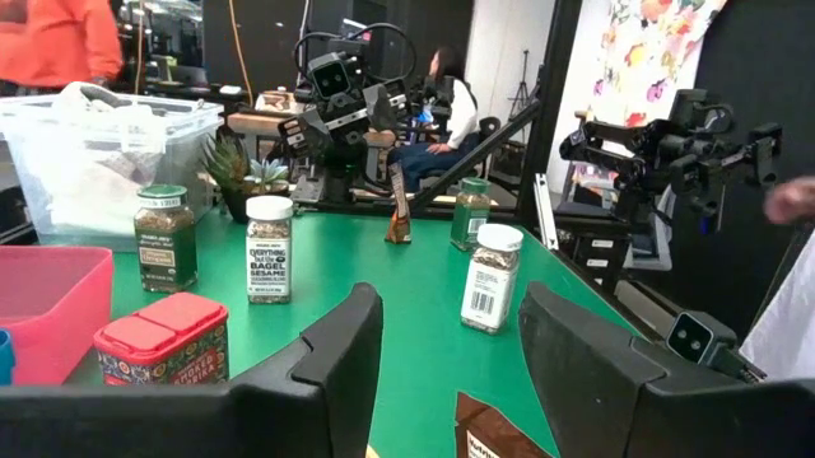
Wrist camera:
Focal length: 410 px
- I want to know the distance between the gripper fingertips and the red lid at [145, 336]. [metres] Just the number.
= 0.221
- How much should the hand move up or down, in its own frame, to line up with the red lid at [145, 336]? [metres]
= down by 0.086
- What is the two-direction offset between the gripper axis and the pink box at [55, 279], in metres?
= left by 0.341, then down by 0.113
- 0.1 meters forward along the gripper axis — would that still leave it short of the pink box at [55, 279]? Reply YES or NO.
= YES
